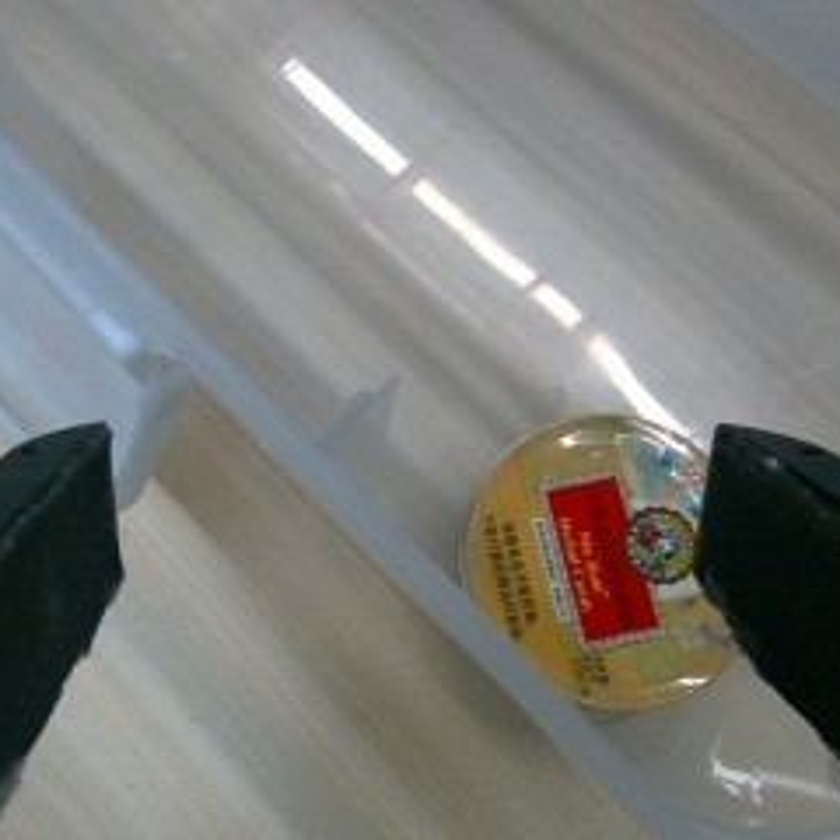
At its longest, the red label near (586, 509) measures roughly four centimetres.
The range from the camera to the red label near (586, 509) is eighteen centimetres.
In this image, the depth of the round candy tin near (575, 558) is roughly eighteen centimetres.
